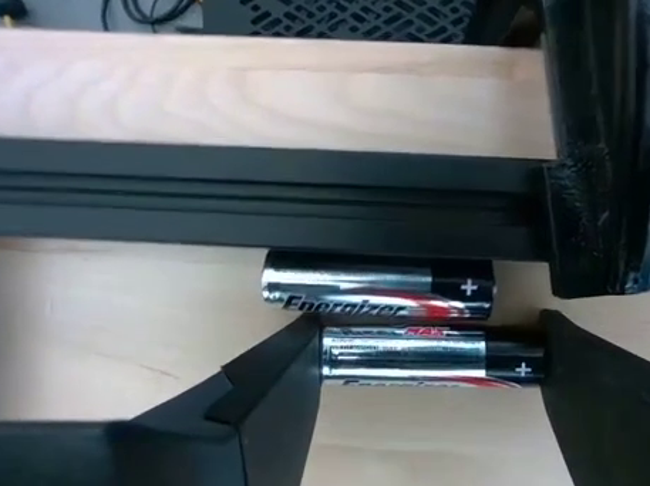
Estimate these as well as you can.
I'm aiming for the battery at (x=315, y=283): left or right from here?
left
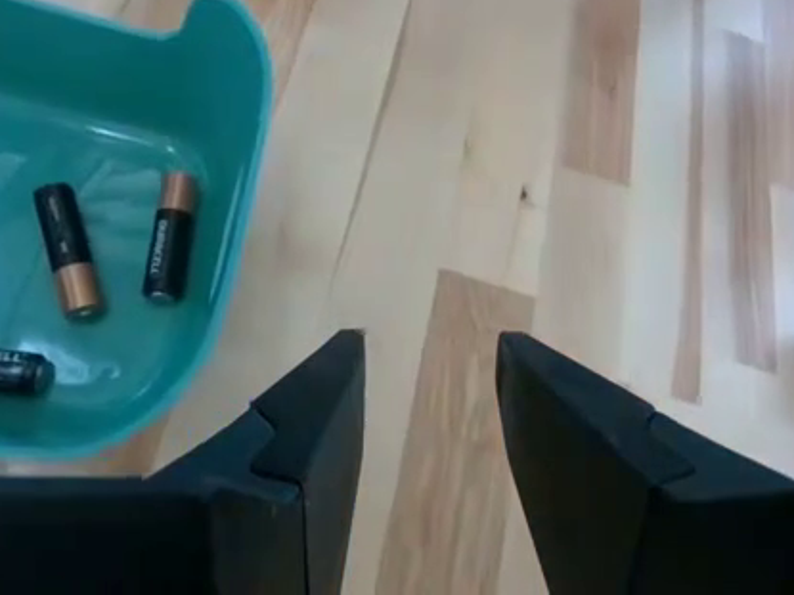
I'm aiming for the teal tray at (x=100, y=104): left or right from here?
left
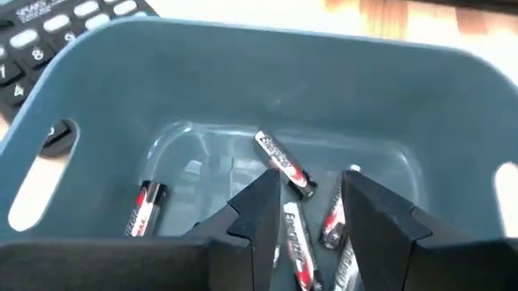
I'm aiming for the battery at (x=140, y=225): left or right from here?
left
